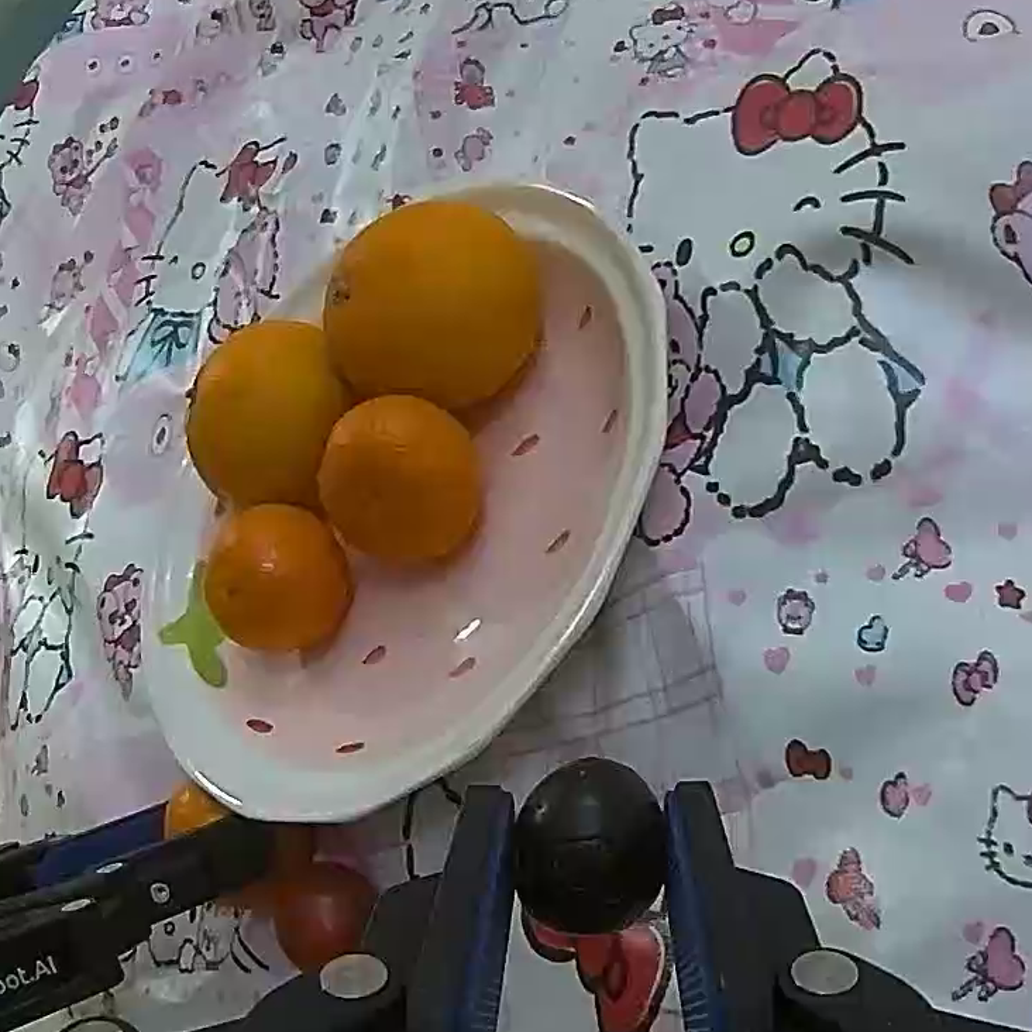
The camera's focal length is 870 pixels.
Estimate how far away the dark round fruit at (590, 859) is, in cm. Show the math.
Real span ≈ 2.4 cm
Opposite edges: (590, 759), (590, 932)
Apparent span = 932 - 759 = 173 px
Distance from the camera = focal length · real span / apparent span = 870 · 2.4 / 173 = 12.1 cm
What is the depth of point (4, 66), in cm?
42.1
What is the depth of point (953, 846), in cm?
13.7
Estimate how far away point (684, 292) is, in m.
0.206
